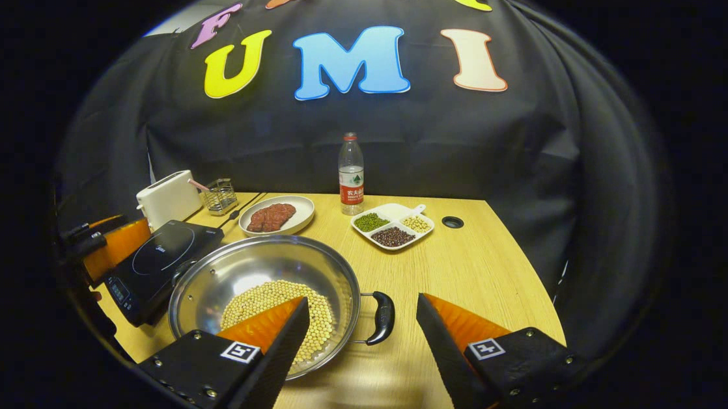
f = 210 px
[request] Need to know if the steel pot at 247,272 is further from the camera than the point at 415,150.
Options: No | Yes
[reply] No
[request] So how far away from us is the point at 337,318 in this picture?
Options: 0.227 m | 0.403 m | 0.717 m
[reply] 0.227 m
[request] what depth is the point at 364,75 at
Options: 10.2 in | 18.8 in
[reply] 18.8 in
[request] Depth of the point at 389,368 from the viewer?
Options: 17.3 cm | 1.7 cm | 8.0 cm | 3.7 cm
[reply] 17.3 cm
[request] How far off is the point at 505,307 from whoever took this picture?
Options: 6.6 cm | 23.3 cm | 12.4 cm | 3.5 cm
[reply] 23.3 cm
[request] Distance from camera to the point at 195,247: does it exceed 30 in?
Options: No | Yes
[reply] No
